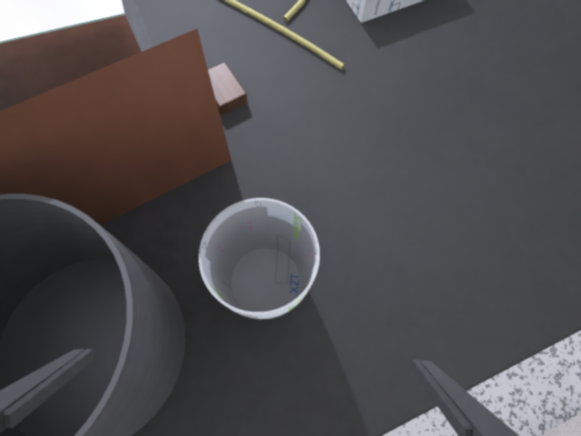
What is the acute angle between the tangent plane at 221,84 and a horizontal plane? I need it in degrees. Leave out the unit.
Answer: 0
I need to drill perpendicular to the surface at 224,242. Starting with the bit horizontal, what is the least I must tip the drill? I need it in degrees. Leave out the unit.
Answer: 6
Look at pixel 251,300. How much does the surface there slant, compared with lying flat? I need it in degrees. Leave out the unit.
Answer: 0
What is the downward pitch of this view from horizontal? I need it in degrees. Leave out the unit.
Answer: 69
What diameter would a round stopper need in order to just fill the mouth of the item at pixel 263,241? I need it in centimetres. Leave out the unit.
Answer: 6.1
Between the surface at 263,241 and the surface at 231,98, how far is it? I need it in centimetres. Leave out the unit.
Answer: 12.1
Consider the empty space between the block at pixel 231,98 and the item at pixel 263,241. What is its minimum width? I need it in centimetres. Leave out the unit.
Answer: 11.3
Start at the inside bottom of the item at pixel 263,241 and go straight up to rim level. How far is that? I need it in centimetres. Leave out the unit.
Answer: 6.8
